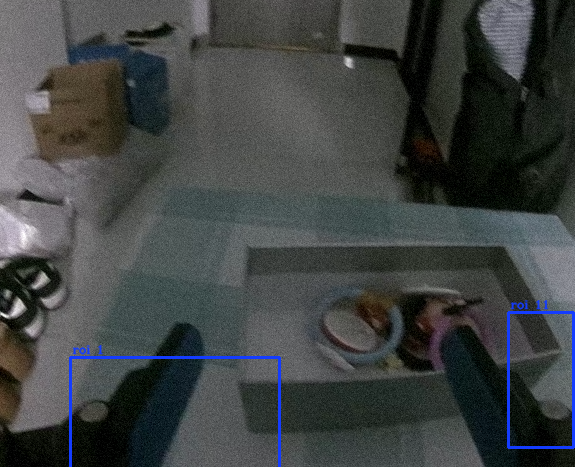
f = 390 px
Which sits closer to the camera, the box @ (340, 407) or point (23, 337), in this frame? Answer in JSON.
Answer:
{"result": "box @ (340, 407)"}
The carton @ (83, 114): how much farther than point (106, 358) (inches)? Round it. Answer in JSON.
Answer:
{"result_in": 27}
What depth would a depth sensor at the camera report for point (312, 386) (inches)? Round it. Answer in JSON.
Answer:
{"result_in": 7}
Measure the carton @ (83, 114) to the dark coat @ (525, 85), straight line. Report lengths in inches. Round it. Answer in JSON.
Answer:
{"result_in": 40}
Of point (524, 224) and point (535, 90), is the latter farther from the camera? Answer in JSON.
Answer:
{"result": true}
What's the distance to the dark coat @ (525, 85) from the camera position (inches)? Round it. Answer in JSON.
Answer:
{"result_in": 18}
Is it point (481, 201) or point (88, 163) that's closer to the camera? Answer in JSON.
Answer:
{"result": "point (481, 201)"}
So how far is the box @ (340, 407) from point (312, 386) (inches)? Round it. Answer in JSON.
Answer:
{"result_in": 1}
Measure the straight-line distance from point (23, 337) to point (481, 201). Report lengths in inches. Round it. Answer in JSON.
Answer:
{"result_in": 36}
